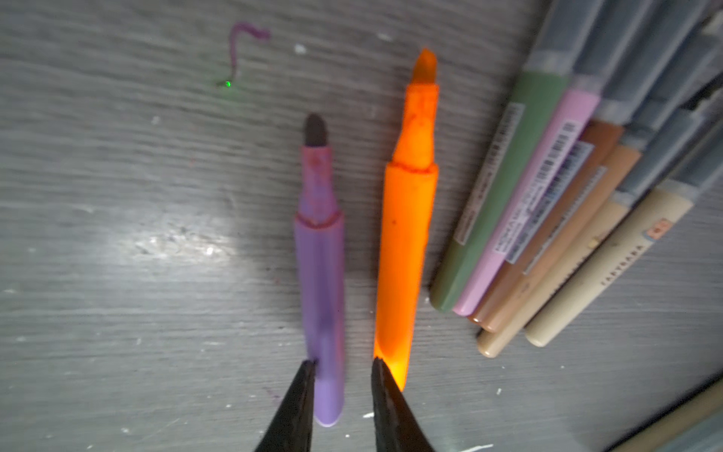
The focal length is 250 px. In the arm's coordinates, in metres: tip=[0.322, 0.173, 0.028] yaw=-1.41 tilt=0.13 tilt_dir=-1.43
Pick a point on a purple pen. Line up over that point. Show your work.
Purple pen: at (320, 217)
Spot straight below the gripper: (342, 364)
Error right in the picture: about -0.006 m
Error up in the picture: about 0.059 m
Picture right, in the arm's axes = (cos(yaw), sin(yaw)) = (cos(-1.41), sin(-1.41)) = (0.160, -0.987)
Picture up, in the arm's axes = (-sin(yaw), cos(yaw)) = (0.987, 0.160)
Move = error right * picture right + error up * picture up = -0.006 * (0.160, -0.987) + 0.059 * (0.987, 0.160) = (0.057, 0.015) m
New position = tip + move = (0.322, 0.173) + (0.057, 0.015) = (0.379, 0.188) m
Length of the move = sqrt(0.057^2 + 0.015^2) = 0.059 m
Lined up already (within 0.02 m)? 0.059 >= 0.02, so no
